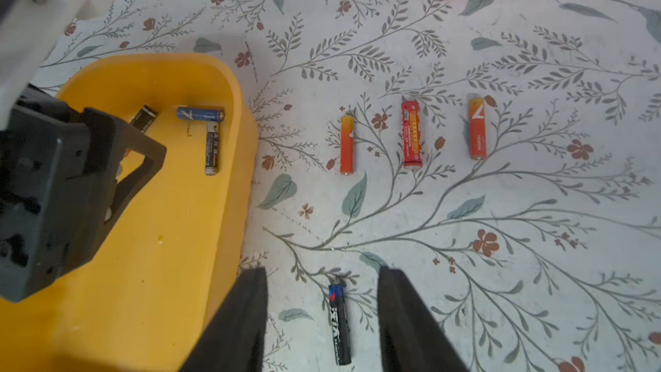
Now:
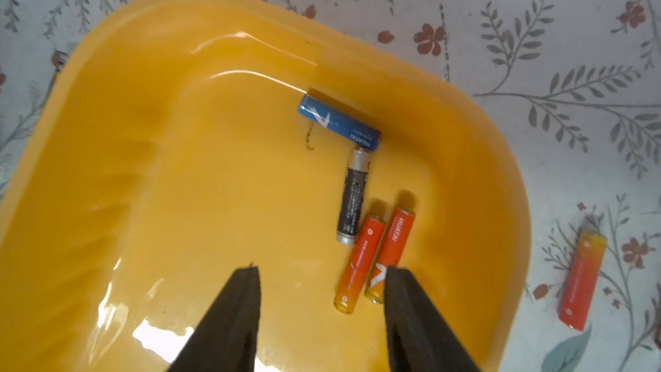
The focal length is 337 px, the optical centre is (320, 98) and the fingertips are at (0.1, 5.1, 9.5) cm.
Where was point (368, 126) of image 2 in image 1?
[212, 109]
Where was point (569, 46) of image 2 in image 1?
[315, 33]
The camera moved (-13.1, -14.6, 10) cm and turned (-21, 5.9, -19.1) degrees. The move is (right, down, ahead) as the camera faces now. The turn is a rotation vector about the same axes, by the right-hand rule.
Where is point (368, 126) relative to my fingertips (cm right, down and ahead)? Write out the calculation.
In image 1: (212, 109)
Lens distortion: small
Corrected for the turn = (212, 109) rotated by (21, -5.9, 19.1) degrees = (187, -67)
Shift in y = -67 - 126 = -193 px
Pixels from centre = -67 - 98 = -165 px
Depth = (focal length × move down - pixels from centre × move ahead) / shift = (337 × (-14.6) - (-165) × 10) / (-193) = (-4920.2 - (-1650)) / (-193) = -3270.2 / (-193) = 16.9 cm
Right of the camera = (x - centre x) × depth / focal length = (368 - 320) × 16.9 / 337 = 2.4 cm
Down from the camera = (y - centre y) × depth / focal length = (126 - 98) × 16.9 / 337 = 1.4 cm
Offset = (right, down, depth) - fingertips = (2.4, 1.4, 16.9) - (0.1, 5.1, 9.5) = (2.3, -3.7, 7.4) cm
Between the fingers? no
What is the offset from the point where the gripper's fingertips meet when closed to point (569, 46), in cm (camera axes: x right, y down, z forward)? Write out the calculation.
In image 1: (315, 33)
Lens distortion: small
Corrected for the turn = (315, 33) rotated by (21, -5.9, 19.1) degrees = (325, -114)
Shift in x = 325 - 569 = -244 px
Pixels from centre = 325 - 320 = 5 px
Depth = (focal length × move right - pixels from centre × move ahead) / shift = (337 × (-13.1) - 5 × 10) / (-244) = (-4414.7 - 50) / (-244) = -4464.7 / (-244) = 18.3 cm
Right of the camera ≈ 13.5 cm
Down from the camera ≈ -2.6 cm
Offset = (right, down, depth) - fingertips = (13.5, -2.6, 18.3) - (0.1, 5.1, 9.5) = (13.4, -7.7, 8.8) cm
Between the fingers? no
